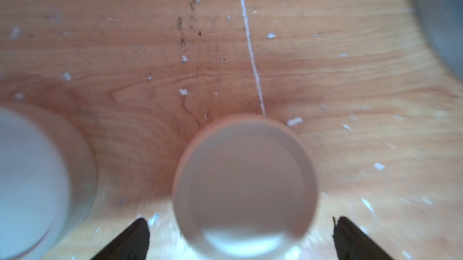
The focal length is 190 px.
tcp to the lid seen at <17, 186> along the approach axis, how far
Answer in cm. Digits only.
0.8
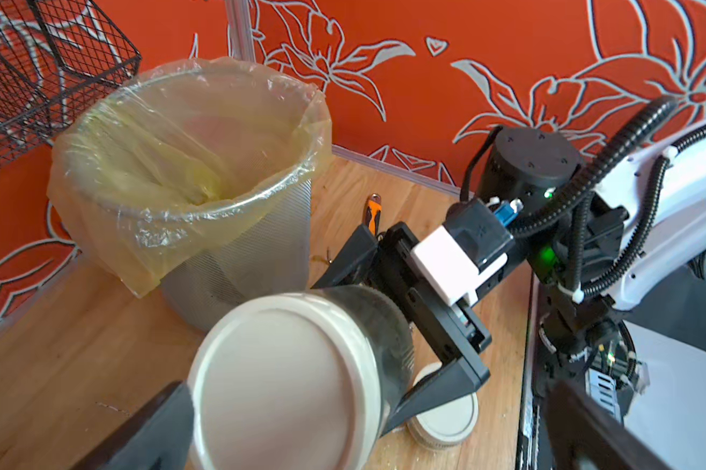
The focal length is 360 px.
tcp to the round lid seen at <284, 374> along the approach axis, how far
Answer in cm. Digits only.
2.0
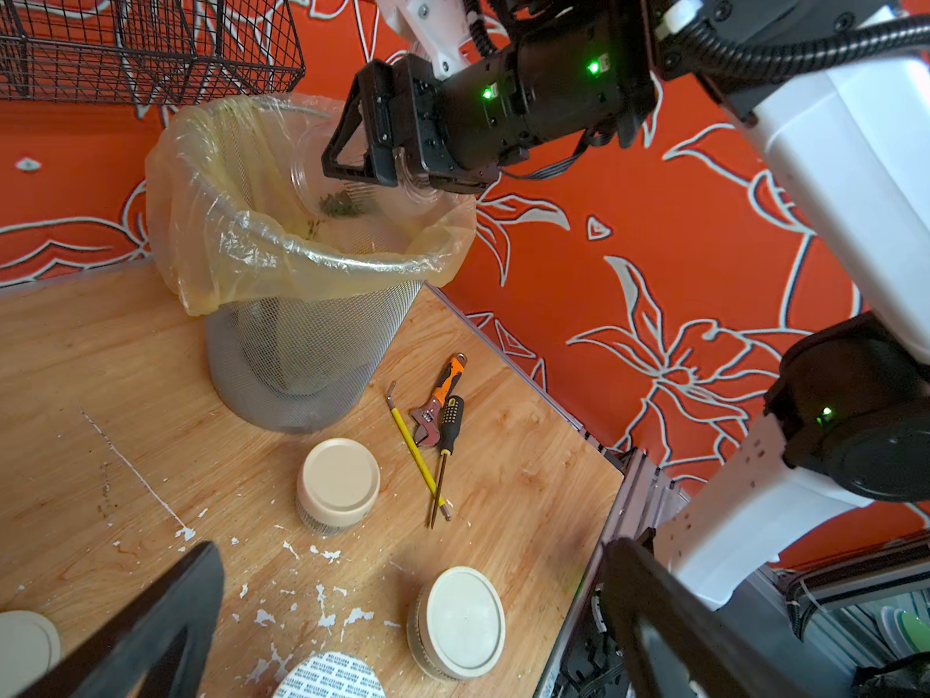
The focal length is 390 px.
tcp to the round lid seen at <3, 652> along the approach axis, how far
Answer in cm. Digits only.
9.7
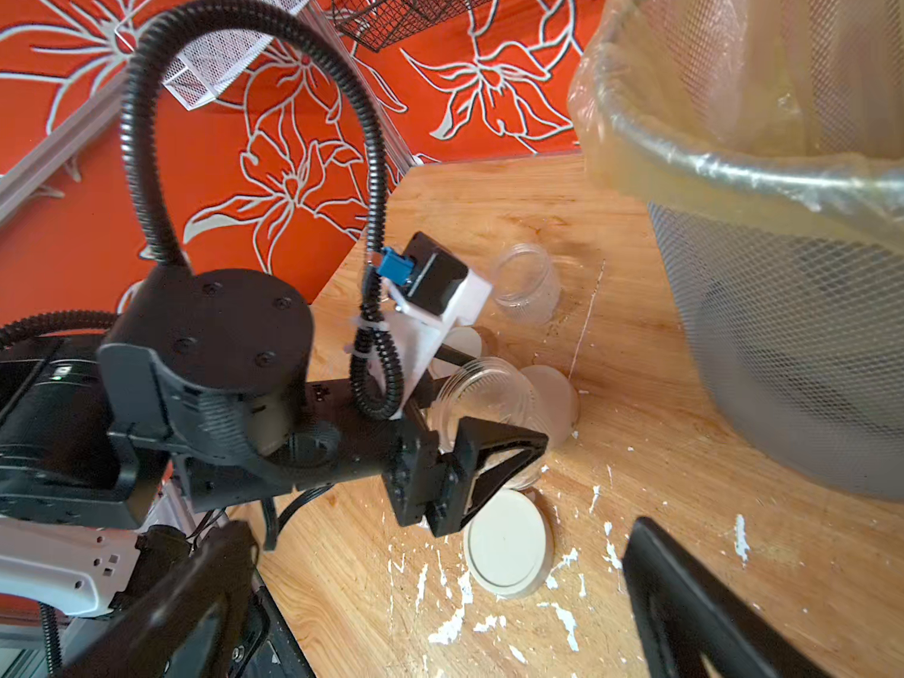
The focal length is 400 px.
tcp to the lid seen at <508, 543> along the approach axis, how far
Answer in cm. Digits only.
17.3
